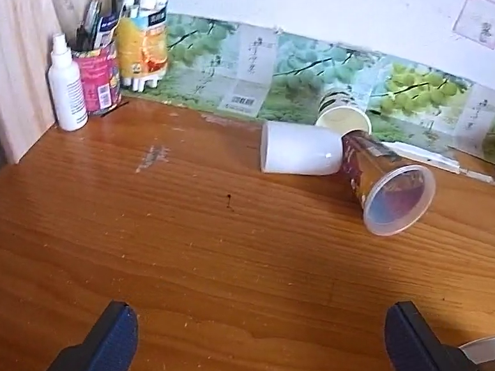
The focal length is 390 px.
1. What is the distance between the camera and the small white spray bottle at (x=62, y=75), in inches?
It's about 17.0 inches away.
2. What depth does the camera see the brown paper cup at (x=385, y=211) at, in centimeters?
I'd estimate 43.4 centimeters.
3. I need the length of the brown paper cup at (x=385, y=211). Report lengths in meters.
around 0.112 meters
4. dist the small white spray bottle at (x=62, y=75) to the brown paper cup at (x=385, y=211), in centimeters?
It comes to 42.6 centimeters.
